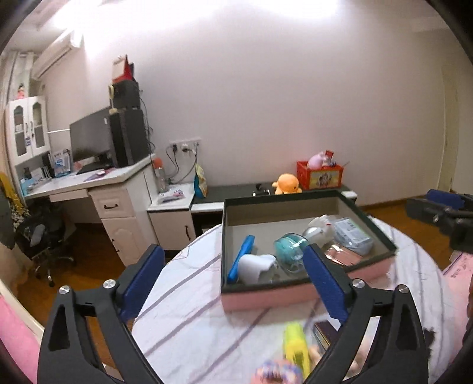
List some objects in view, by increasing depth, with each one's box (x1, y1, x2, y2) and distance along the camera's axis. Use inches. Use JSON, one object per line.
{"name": "clear plastic container", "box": [274, 233, 309, 273], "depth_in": 10.0}
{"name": "clear plastic container", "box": [333, 218, 374, 256], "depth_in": 10.7}
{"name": "blue plastic tube", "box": [227, 235, 255, 284], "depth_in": 11.6}
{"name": "dark small box", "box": [221, 190, 396, 311], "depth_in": 15.6}
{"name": "dark small box", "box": [112, 80, 140, 109], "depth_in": 35.3}
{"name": "black computer tower", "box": [109, 109, 150, 167], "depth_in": 38.2}
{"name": "orange plush toy", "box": [272, 173, 302, 195], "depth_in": 44.3}
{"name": "red plastic basket", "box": [297, 161, 344, 190], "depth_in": 46.9}

